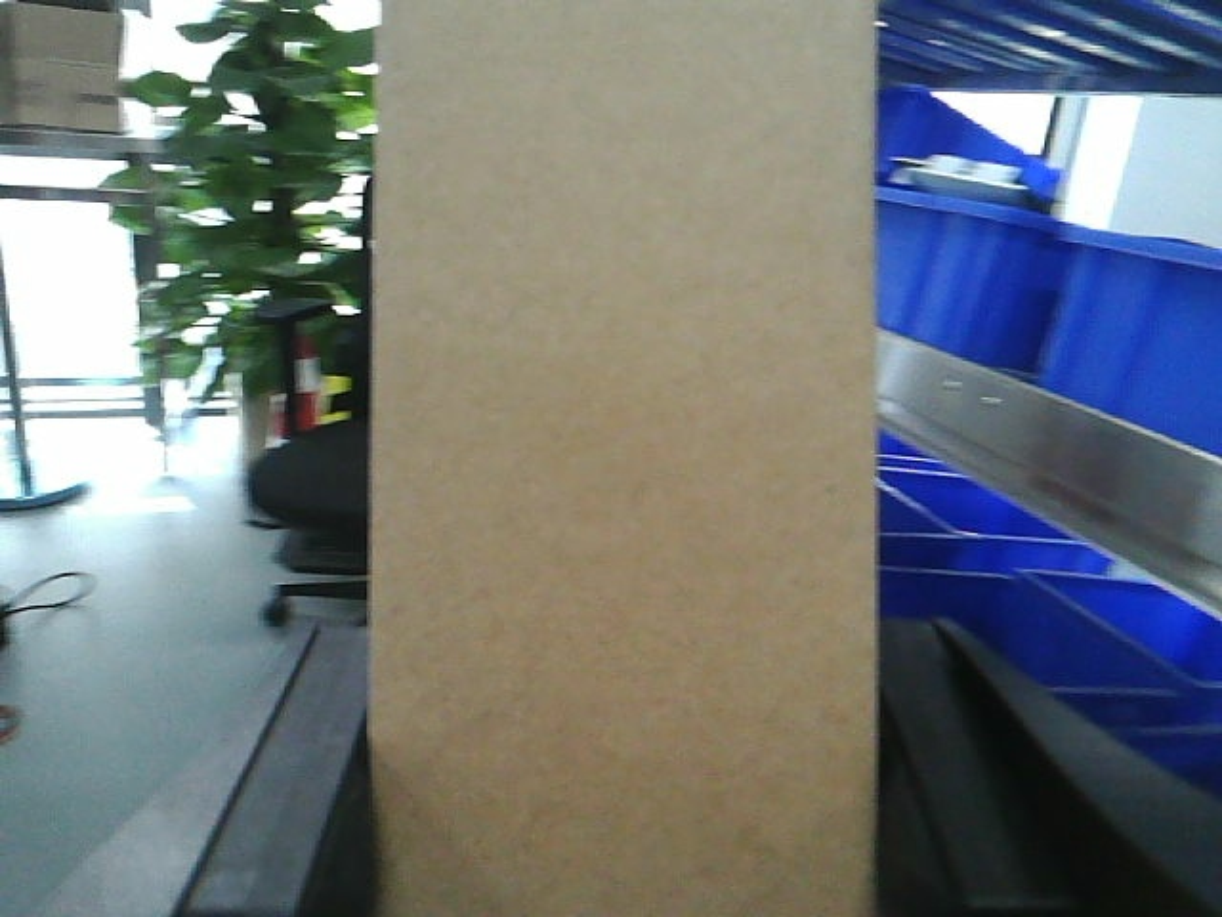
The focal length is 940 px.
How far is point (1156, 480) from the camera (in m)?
0.752
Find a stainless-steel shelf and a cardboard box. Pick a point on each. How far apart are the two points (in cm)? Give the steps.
Stainless-steel shelf: pixel (1032, 449), depth ≈ 88.4 cm
Cardboard box: pixel (629, 440), depth ≈ 8.7 cm
Difference across the image ≈ 39.3 cm
Depth difference = 88.4 − 8.7 = 79.7 cm
Total distance = √(difference across the image² + depth difference²) = √(39.3² + 79.7²) = 88.9 cm
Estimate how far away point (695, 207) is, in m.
0.087
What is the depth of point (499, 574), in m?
0.086
